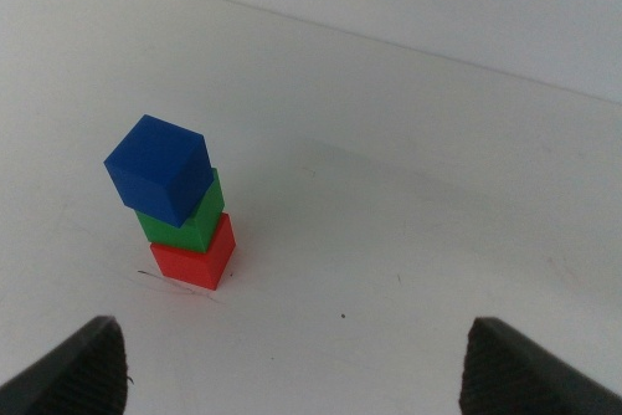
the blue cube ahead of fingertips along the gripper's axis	25.8 cm
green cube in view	yes
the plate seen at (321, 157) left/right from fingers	not in this picture
